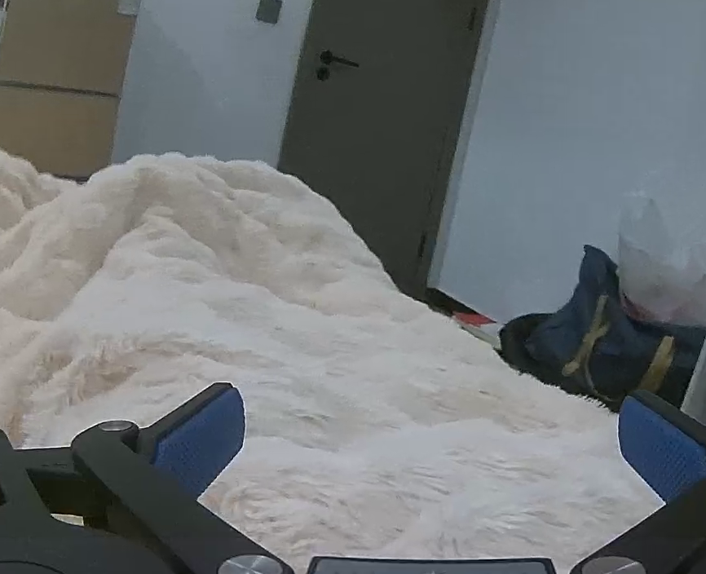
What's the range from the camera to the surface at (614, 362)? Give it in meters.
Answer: About 1.55 metres.
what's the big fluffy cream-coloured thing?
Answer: a furry blanket
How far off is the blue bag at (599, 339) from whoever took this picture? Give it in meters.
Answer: About 1.61 metres.
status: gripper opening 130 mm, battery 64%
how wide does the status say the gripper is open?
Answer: 130 mm
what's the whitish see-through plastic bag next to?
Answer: it's next to a dark blue bag with tan straps, by the wall.
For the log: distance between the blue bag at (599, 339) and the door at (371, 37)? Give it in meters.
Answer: About 1.49 metres.
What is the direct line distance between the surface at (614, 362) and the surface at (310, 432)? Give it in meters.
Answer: About 1.42 metres.
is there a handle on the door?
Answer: yes, there's a dark handle on it.
